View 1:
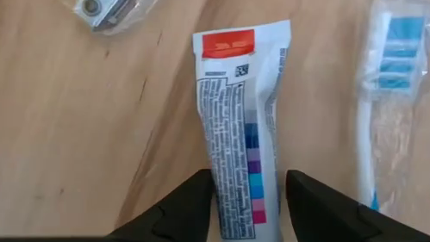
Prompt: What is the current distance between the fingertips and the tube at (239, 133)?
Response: 2.7 centimeters

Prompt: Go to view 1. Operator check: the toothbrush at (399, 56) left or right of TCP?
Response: Right

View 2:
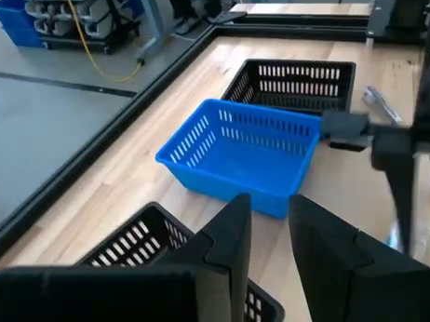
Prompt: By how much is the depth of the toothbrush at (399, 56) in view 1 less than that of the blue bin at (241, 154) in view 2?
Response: 27.2 centimeters

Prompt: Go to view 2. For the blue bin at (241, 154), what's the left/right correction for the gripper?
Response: Left: 1.4 centimeters

